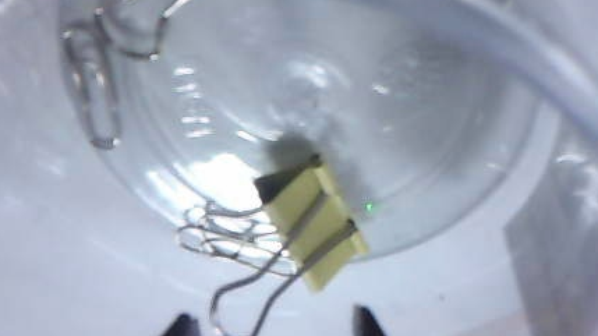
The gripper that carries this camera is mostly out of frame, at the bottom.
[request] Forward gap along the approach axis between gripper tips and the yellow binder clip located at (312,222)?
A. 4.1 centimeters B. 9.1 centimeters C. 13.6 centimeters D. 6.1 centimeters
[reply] A
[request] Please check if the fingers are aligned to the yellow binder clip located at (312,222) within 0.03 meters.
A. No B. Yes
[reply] B
